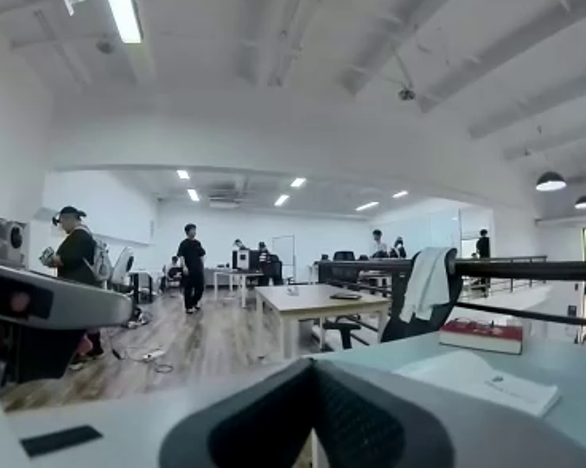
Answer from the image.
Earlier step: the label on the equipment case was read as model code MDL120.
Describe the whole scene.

This is a bright, open indoor workspace with white walls, a high beamed ceiling and several tables. A number of people are standing around the room, including one on the left wearing a backpack. In the foreground are dark gripper parts and a desk with a thick book and some white pages on it.

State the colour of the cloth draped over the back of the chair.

The cloth draped over the chair is white.

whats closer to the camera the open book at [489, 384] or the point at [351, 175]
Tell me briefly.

The open book at [489, 384] is closer to the camera.

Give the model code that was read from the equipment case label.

MDL120

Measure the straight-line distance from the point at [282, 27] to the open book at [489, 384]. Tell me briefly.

About 300 cm, straight-line.

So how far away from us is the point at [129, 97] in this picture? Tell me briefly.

It's roughly 271 cm from the lens.

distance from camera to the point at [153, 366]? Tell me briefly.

Approximately 201 cm.

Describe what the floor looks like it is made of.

Wood-look planks

